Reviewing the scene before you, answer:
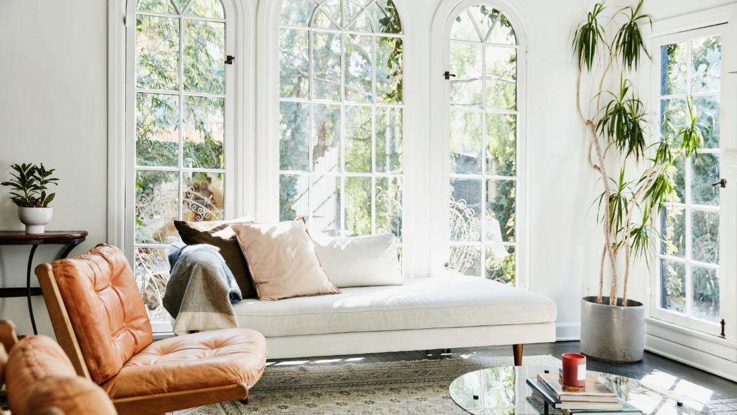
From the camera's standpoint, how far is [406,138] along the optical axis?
4469 mm

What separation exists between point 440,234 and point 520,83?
130 cm

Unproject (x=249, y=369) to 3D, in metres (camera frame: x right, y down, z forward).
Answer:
(-0.45, 0.61, 2.38)

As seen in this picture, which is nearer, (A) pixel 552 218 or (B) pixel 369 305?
(B) pixel 369 305

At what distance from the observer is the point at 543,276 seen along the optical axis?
475 centimetres

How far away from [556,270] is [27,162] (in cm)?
368

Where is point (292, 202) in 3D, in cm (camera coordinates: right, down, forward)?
(-51, -3, 427)

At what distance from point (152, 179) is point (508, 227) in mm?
2567

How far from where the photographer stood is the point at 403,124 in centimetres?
446

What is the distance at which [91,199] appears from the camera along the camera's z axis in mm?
3855

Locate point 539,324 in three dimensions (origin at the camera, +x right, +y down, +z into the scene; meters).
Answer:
(1.02, 0.70, 3.75)

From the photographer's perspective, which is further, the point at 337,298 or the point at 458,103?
the point at 458,103

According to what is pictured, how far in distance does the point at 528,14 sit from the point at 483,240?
1718mm

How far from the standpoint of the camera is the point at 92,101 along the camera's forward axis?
386cm

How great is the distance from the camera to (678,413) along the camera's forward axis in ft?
7.33

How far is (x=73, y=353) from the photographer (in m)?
2.14

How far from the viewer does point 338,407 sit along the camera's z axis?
10.4ft

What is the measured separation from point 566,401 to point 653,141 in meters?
2.93

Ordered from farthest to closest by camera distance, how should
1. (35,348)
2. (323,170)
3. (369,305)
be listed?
1. (323,170)
2. (369,305)
3. (35,348)

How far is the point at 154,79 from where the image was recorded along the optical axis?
13.1 feet

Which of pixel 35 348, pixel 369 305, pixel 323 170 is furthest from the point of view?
pixel 323 170

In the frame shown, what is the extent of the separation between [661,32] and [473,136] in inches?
58.3

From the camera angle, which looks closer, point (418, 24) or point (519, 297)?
point (519, 297)
